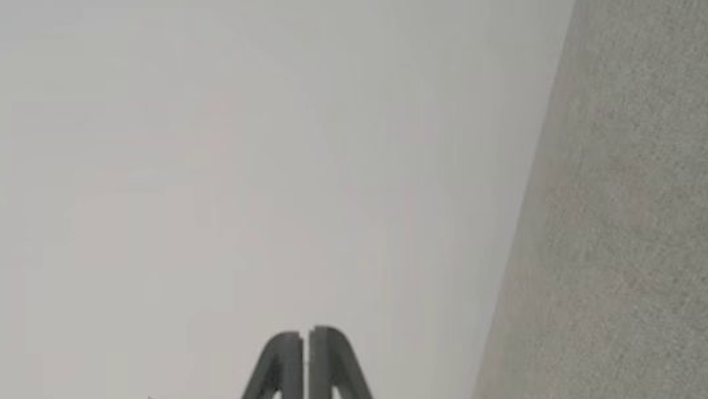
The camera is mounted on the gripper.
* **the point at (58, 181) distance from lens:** 22.2 inches
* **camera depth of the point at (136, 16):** 20.6 inches
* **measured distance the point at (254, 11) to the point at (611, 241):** 14.0 inches
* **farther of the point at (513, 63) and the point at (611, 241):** The point at (513, 63)
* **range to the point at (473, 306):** 26.8 inches
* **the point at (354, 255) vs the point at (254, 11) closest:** The point at (254, 11)
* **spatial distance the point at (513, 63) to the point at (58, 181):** 16.4 inches
